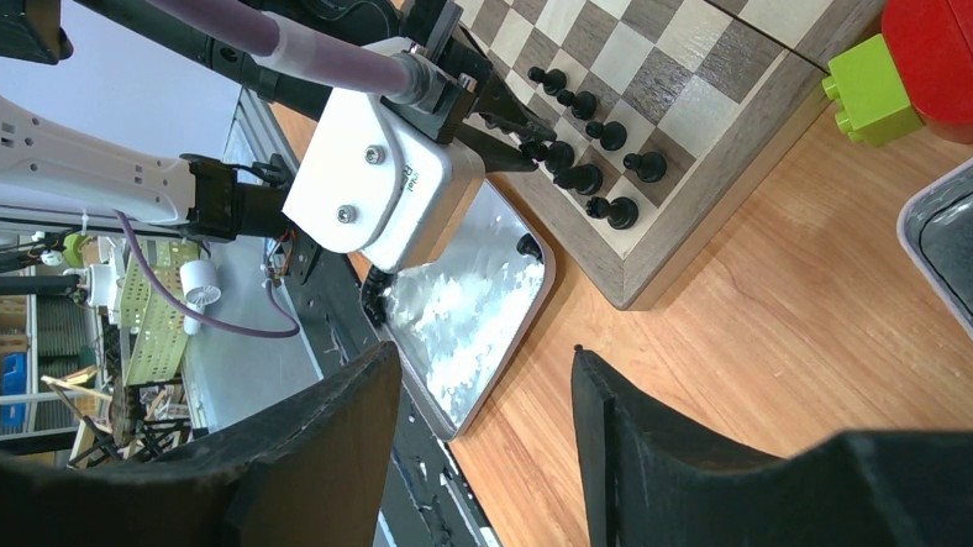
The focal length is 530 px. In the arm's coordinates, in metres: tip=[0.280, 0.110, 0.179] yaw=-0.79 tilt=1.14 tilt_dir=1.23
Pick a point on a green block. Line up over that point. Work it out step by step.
Green block: pixel (878, 117)
Where the gripper would land: (723, 346)
Error right in the picture ≈ 0.076 m
Error up in the picture ≈ 0.087 m
Picture right, in the arm's axes = (cos(yaw), sin(yaw)) = (cos(-0.79), sin(-0.79)) = (0.704, -0.710)
Picture up, in the arm's axes = (-sin(yaw), cos(yaw)) = (0.710, 0.704)
Move = error right × picture right + error up × picture up = 0.076 × (0.704, -0.710) + 0.087 × (0.710, 0.704) = (0.115, 0.007) m
Goal = tip + move = (0.280, 0.110) + (0.115, 0.007) = (0.395, 0.117) m
Distance to move = √(0.115² + 0.007²) = 0.115 m
Lined up before moving (within 0.02 m)? 0.115 ≥ 0.02, so no
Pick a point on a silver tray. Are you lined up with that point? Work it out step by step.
Silver tray: pixel (464, 301)
Where the gripper would land: (723, 346)
Error right in the picture ≈ -0.197 m
Error up in the picture ≈ 0.034 m
Picture right, in the arm's axes = (cos(yaw), sin(yaw)) = (cos(-0.79), sin(-0.79)) = (0.704, -0.710)
Picture up, in the arm's axes = (-sin(yaw), cos(yaw)) = (0.710, 0.704)
Move = error right × picture right + error up × picture up = -0.197 × (0.704, -0.710) + 0.034 × (0.710, 0.704) = (-0.115, 0.164) m
Goal = tip + move = (0.280, 0.110) + (-0.115, 0.164) = (0.165, 0.274) m
Distance to move = √((-0.115)² + 0.164²) = 0.200 m
Lined up (within 0.02 m)? 0.200 ≥ 0.02, so no
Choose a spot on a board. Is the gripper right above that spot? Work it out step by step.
Board: pixel (708, 87)
Where the gripper would land: (723, 346)
Error right in the picture ≈ 0.010 m (measured parallel to the ground, though from here the point appears left of the landing spot)
Error up in the picture ≈ 0.124 m
Picture right, in the arm's axes = (cos(yaw), sin(yaw)) = (cos(-0.79), sin(-0.79)) = (0.704, -0.710)
Picture up, in the arm's axes = (-sin(yaw), cos(yaw)) = (0.710, 0.704)
Move = error right × picture right + error up × picture up = 0.010 × (0.704, -0.710) + 0.124 × (0.710, 0.704) = (0.095, 0.080) m
Goal = tip + move = (0.280, 0.110) + (0.095, 0.080) = (0.375, 0.190) m
Distance to move = √(0.095² + 0.080²) = 0.124 m
Lined up (within 0.02 m)? 0.124 ≥ 0.02, so no
